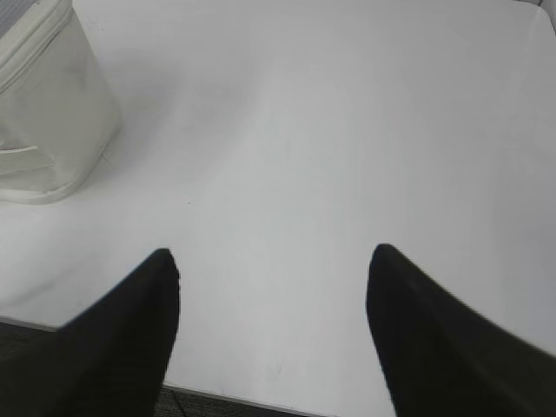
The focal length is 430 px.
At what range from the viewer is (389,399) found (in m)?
0.301

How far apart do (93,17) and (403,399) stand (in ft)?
2.040

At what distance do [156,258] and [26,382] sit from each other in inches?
1.89

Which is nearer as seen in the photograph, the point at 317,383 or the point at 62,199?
the point at 317,383

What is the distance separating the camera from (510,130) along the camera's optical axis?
1.451ft

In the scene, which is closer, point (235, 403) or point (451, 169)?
point (235, 403)

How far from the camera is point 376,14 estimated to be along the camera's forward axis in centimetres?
56.7

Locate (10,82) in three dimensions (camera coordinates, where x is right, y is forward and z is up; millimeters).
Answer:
(-180, 288, 74)

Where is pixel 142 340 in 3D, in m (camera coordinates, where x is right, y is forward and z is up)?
(-0.029, 0.090, -0.031)

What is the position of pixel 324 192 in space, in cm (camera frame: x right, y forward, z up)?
(4.2, 40.4, 0.0)

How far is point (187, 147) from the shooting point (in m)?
0.443

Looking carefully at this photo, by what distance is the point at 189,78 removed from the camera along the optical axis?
50.3 cm

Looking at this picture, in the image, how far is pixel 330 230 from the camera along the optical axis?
38.0cm

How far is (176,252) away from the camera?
373mm

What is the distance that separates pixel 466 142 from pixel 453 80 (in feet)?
0.305

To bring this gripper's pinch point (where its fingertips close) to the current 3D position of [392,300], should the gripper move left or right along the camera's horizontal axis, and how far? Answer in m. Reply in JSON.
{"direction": "right", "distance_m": 0.028}

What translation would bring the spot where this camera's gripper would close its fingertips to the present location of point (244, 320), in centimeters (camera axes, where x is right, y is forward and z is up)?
(-2.7, 21.5, -7.5)

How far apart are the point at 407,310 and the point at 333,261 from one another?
10.77 inches

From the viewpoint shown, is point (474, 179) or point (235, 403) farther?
point (474, 179)

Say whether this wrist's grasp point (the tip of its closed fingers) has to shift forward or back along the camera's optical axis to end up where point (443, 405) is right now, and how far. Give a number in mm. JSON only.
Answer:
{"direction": "back", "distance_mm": 47}

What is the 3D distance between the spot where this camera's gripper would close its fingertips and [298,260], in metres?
0.246

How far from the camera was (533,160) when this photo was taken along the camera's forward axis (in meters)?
0.419

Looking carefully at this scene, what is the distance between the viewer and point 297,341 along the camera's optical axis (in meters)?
0.325

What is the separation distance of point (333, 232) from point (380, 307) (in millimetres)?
271

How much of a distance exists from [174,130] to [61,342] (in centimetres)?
39.9
